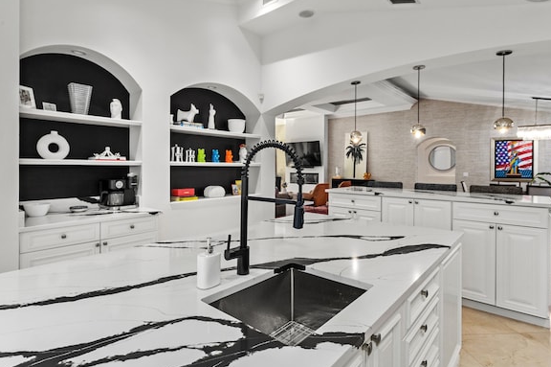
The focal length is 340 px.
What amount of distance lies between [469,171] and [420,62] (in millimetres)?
6403

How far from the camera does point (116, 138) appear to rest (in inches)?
140

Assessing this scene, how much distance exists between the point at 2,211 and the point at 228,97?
9.47 ft

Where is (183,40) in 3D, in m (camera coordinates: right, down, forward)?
(-1.04, -1.61, 3.79)

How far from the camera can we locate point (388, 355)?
1120 mm

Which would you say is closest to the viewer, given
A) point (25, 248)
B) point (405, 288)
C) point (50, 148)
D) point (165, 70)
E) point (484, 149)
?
point (405, 288)

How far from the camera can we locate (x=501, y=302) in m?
3.12

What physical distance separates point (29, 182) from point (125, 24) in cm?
173

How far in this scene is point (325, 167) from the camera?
10929mm

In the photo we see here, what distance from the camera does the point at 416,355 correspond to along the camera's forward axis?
1424mm

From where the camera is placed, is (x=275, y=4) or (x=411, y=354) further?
(x=275, y=4)

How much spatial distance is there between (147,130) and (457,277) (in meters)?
3.03

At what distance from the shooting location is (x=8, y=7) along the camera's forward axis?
97.1 inches

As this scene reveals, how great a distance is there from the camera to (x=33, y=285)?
1.17 m

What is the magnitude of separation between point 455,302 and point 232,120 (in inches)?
133

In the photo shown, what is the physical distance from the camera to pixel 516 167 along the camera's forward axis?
324 inches

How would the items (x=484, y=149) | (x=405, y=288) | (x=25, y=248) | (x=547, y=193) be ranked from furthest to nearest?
(x=484, y=149)
(x=547, y=193)
(x=25, y=248)
(x=405, y=288)

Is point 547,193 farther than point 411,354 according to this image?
Yes

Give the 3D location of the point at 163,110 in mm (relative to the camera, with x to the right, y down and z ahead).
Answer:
(-1211, -783, 3624)

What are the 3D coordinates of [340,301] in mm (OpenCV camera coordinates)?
(246, 449, 1305)

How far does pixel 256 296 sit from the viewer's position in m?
1.28

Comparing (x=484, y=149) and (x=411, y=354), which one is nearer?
(x=411, y=354)

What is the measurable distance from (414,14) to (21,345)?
387 centimetres
